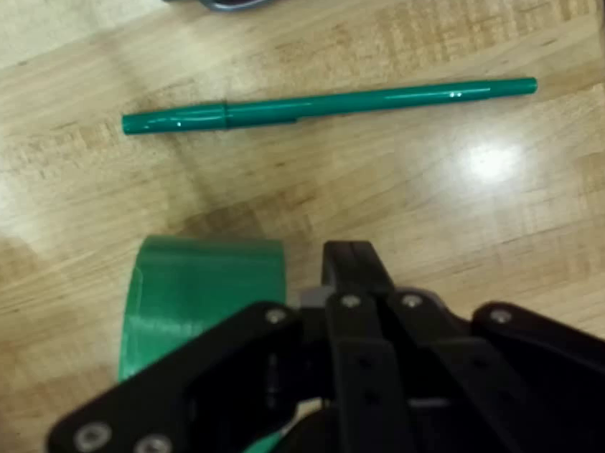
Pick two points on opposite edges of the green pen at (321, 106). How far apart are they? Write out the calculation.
Physical size ≈ 15.6 cm
Opposite edges: (121, 124), (537, 88)
Apparent size = √((537 - 121)² + (124 - 88)²) = 418 px
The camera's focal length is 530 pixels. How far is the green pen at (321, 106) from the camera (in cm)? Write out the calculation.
Distance = focal length · physical size / apparent size = 530 · 15.6 / 418 = 19.8 cm
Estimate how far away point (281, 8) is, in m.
0.192
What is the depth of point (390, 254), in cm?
22.6
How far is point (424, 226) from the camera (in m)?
0.221
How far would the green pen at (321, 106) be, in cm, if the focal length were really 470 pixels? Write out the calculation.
Distance = focal length · physical size / apparent size = 470 · 15.6 / 418 = 17.5 cm
